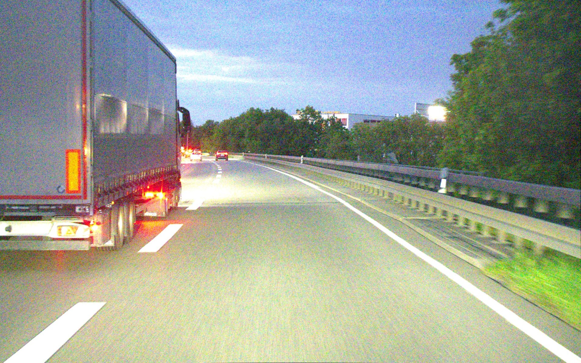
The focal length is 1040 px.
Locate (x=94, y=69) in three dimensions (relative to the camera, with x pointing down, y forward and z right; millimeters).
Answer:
(-1354, 13006, -2430)

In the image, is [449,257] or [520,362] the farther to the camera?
[449,257]

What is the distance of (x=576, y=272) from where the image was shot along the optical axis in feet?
36.7

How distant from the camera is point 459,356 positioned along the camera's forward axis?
8070mm

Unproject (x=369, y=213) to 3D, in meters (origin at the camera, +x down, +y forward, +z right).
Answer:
(0.90, 26.41, 2.05)

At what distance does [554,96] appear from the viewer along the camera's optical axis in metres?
31.7

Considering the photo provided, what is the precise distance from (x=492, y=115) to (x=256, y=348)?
29.2 meters

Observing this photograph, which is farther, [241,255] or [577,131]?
[577,131]

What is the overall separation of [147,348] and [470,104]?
29646 mm

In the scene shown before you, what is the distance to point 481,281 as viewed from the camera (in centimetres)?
1274

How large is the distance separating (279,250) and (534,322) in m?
7.50

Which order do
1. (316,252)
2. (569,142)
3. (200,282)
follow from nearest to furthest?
(200,282)
(316,252)
(569,142)

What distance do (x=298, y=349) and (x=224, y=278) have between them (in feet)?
15.7

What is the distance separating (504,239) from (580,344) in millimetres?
9475

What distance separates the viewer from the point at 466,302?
10.9 m

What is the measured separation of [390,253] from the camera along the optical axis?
1642cm

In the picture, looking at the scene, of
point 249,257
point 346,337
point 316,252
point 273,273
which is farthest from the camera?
point 316,252

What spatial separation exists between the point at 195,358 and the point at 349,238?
442 inches

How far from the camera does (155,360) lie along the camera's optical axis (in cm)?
778

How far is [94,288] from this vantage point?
1193 cm

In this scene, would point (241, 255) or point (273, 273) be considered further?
point (241, 255)

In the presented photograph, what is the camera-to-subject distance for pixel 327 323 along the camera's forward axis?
9.59 meters

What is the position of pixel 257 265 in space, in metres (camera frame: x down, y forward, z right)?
(1.21, 14.45, -0.42)
